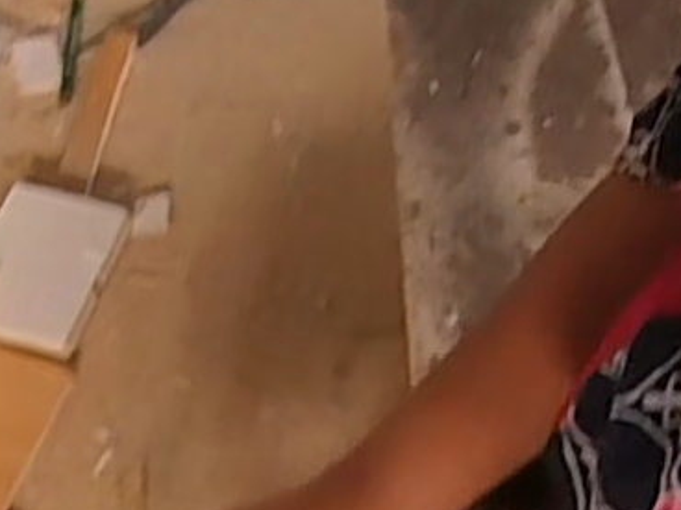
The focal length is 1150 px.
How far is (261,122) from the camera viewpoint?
0.624 metres

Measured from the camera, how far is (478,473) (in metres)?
0.385

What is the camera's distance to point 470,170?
160.0 centimetres

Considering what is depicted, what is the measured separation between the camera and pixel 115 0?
678mm

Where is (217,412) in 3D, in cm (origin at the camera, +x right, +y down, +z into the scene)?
(-5.7, 7.3, 53.1)

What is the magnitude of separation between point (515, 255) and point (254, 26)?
870mm

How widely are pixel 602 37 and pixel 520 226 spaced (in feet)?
1.102

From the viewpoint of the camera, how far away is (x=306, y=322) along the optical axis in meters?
0.555

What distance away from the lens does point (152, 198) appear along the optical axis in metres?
0.590

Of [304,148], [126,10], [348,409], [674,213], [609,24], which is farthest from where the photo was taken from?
[609,24]

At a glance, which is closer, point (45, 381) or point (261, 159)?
point (45, 381)

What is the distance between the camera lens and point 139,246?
1.912 feet

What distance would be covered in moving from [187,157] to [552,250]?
254mm

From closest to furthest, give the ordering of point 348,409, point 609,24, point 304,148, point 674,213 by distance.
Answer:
point 674,213 → point 348,409 → point 304,148 → point 609,24

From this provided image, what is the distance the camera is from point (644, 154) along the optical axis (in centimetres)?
41.6

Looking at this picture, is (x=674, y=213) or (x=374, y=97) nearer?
(x=674, y=213)

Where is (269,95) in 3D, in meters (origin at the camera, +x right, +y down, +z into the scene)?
(-0.039, -0.088, 0.630)

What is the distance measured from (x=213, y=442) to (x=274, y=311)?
71 mm

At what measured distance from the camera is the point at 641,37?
167.0 centimetres

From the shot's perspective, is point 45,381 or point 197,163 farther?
point 197,163

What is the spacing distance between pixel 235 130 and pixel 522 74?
3.513 feet

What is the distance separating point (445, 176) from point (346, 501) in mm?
1237

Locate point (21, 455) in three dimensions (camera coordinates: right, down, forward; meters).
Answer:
(-0.145, 0.091, 0.521)
